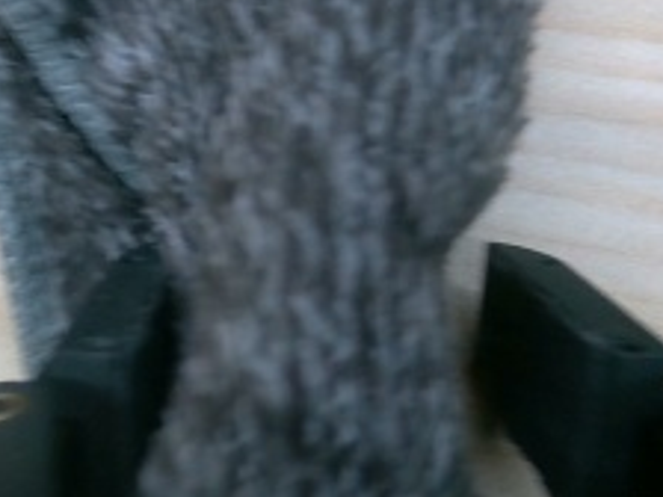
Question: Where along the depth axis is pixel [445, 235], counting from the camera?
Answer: 7.9 cm

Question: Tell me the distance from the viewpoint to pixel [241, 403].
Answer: 6.6 cm

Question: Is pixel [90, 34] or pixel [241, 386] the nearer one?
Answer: pixel [241, 386]

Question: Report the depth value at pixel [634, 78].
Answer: 12.7 cm

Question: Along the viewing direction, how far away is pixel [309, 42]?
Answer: 8.0 cm

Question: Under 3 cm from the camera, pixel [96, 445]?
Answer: no

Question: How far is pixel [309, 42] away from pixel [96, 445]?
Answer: 5.3 cm

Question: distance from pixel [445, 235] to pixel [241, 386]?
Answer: 3.1 cm

